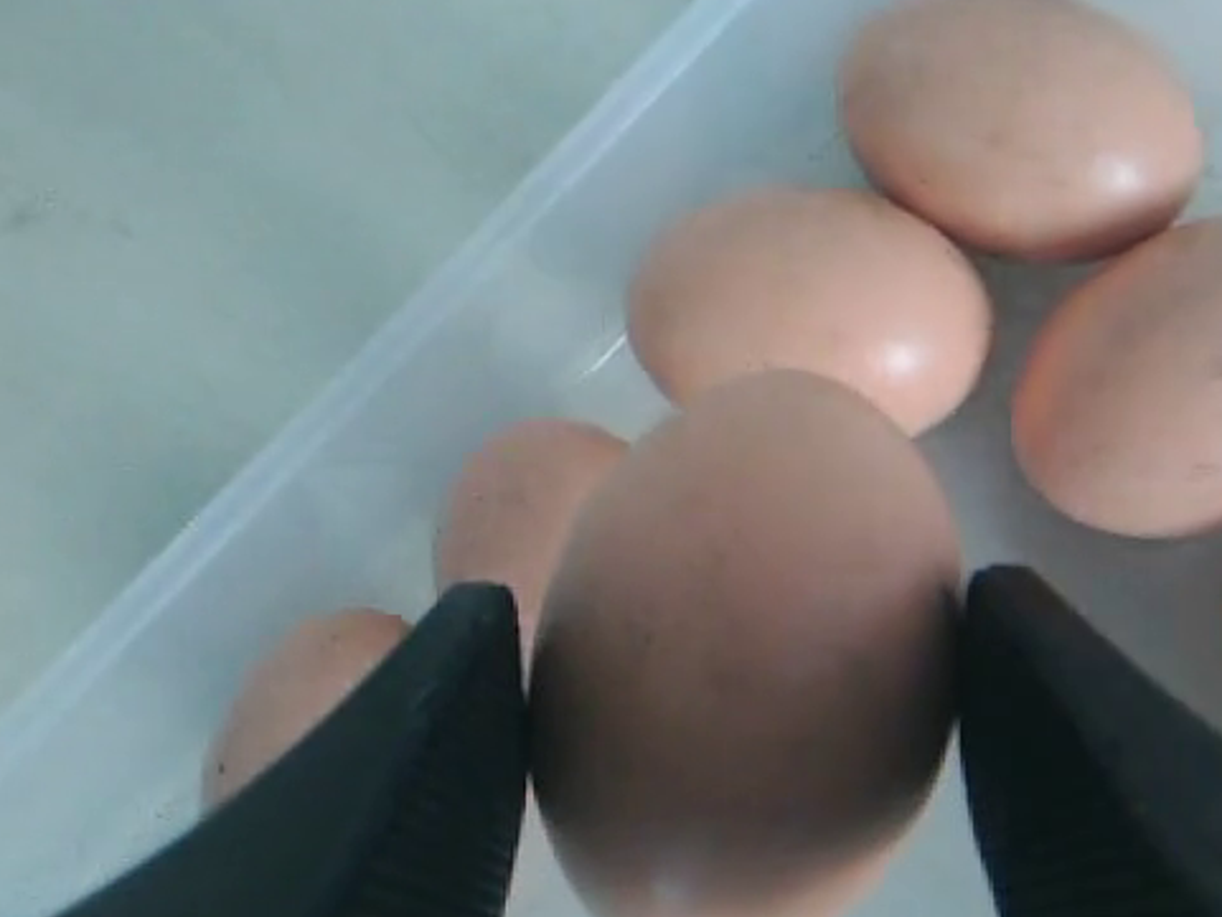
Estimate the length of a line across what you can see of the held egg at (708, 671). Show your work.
Physical size ≈ 3.8 cm
Edges: (532, 671), (953, 671)
Size in the image = 953 − 532 = 421 px
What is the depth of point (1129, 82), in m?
0.179
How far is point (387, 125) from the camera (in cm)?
24.7
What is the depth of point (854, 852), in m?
0.106
